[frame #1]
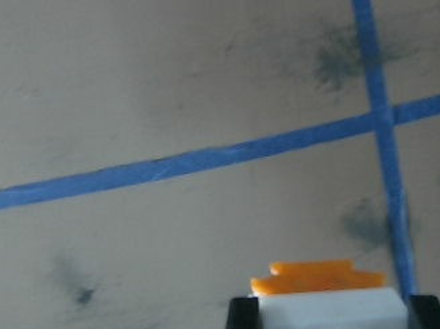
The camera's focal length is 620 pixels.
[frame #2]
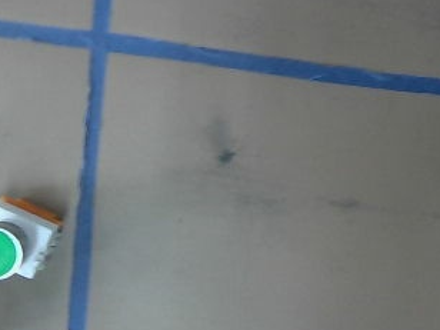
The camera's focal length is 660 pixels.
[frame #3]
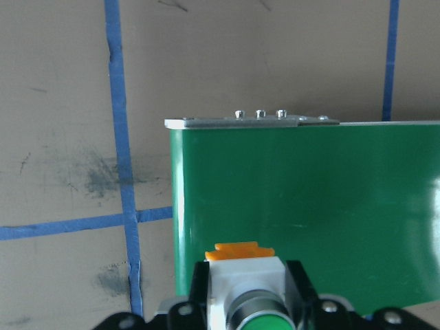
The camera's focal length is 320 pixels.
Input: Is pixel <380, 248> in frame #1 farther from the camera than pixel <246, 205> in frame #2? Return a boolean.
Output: False
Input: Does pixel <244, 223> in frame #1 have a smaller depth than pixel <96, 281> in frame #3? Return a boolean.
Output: False
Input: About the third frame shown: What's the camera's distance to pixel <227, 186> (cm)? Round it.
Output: About 20 cm
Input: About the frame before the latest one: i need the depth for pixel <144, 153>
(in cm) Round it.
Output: About 39 cm
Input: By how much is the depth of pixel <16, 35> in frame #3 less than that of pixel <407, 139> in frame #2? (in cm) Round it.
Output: 17 cm
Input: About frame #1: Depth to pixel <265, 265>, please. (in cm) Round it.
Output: About 34 cm
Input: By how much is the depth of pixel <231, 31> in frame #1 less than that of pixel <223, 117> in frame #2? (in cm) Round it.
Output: 8 cm
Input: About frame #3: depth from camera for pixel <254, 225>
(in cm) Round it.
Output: About 21 cm
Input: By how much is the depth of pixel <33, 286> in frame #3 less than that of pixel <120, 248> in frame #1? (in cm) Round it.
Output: 8 cm
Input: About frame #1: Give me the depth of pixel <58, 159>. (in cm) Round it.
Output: About 32 cm
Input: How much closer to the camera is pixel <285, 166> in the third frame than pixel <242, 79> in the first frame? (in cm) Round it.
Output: 10 cm
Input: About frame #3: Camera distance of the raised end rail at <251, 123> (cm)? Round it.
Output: About 20 cm
